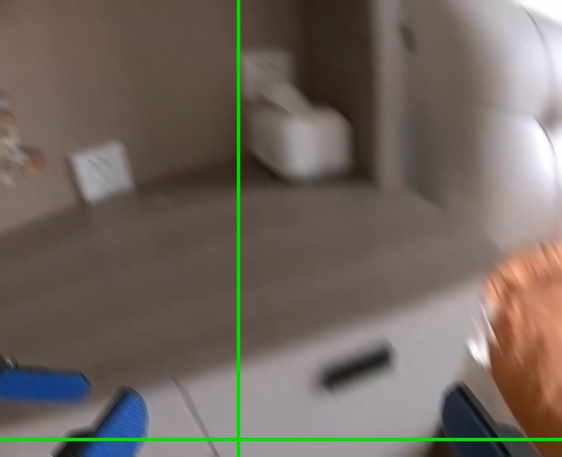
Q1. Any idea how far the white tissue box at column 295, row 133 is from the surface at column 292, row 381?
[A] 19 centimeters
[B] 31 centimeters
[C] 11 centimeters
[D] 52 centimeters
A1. [B] 31 centimeters

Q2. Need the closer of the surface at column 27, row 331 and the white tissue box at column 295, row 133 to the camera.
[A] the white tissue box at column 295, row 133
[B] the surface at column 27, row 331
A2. [B] the surface at column 27, row 331

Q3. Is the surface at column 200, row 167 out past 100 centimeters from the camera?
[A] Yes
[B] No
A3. [B] No

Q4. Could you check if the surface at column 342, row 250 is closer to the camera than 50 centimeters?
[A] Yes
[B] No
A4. [A] Yes

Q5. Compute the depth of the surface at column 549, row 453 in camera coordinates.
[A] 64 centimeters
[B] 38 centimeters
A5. [B] 38 centimeters

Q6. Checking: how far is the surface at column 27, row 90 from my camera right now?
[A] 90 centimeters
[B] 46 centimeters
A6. [B] 46 centimeters

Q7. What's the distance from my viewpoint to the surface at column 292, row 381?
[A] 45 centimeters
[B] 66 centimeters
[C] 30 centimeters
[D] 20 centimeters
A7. [C] 30 centimeters

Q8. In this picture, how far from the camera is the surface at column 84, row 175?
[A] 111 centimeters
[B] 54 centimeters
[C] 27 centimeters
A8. [B] 54 centimeters

